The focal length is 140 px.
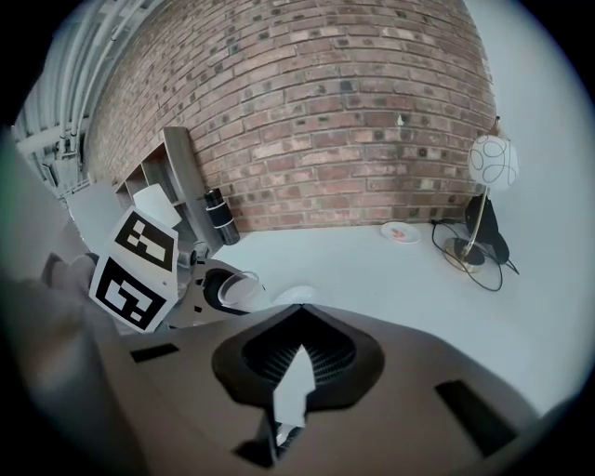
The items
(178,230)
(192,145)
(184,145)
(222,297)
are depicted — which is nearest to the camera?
(222,297)

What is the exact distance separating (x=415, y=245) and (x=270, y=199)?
57.4cm

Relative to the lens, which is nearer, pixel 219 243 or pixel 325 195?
pixel 325 195

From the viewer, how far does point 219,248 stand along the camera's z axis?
2.066 ft

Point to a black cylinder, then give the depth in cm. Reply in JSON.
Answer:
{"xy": [221, 217], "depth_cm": 52.8}

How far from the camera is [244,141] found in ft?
1.49

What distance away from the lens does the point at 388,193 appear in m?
0.47

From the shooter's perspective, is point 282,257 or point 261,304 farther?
point 282,257

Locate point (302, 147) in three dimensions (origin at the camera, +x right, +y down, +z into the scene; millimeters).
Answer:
(3, -313, 440)

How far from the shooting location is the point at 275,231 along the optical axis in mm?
637

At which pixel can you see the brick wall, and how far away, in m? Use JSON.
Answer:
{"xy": [325, 112], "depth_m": 0.364}

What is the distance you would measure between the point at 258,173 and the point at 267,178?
0.04 metres

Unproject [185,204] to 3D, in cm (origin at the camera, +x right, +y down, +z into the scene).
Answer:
(-49.8, -14.2, 49.4)

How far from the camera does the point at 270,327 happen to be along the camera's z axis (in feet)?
0.22

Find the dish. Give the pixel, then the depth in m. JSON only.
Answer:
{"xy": [296, 297], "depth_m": 0.319}

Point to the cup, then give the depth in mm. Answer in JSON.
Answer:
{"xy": [228, 287], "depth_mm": 163}

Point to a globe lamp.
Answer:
(492,163)

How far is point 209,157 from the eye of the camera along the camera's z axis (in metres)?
0.50

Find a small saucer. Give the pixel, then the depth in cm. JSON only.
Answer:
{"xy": [399, 233], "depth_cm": 45.9}

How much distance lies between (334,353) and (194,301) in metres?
0.13

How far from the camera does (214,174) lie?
1.787ft

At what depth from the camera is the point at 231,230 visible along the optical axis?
57.4 cm

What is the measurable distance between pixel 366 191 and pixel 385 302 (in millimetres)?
386
